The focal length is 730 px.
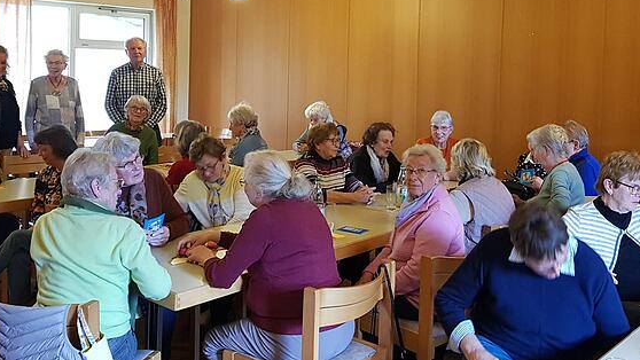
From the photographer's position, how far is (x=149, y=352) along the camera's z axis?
8.49ft

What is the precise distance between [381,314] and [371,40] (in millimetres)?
5093

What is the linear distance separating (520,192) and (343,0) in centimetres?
318

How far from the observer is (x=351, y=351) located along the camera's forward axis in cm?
265

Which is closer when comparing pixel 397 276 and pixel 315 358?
pixel 315 358

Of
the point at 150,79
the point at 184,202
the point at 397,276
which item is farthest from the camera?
the point at 150,79

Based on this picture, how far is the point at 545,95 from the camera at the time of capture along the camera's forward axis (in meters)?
6.14

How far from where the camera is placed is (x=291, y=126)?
26.8ft

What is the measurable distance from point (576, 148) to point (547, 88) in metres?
1.32

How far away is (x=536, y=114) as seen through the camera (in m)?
6.20

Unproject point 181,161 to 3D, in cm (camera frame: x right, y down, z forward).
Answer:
(-81, -11, 432)

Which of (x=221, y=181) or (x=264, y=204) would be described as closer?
(x=264, y=204)

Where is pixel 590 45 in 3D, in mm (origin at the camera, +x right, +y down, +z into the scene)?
(2204, -1100, 5853)

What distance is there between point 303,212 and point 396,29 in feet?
16.0

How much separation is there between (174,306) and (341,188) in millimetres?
2242

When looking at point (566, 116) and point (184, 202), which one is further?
point (566, 116)

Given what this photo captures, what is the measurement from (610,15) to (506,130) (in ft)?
4.23

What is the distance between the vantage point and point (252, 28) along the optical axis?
8.47 meters

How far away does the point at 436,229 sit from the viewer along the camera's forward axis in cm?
302

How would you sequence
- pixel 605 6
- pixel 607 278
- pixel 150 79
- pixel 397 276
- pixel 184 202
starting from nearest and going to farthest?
pixel 607 278
pixel 397 276
pixel 184 202
pixel 605 6
pixel 150 79

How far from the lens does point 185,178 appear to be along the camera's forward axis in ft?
12.5

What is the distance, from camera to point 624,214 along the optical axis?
2731 mm

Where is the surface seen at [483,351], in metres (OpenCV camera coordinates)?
(0.52, 0.55, 2.28)
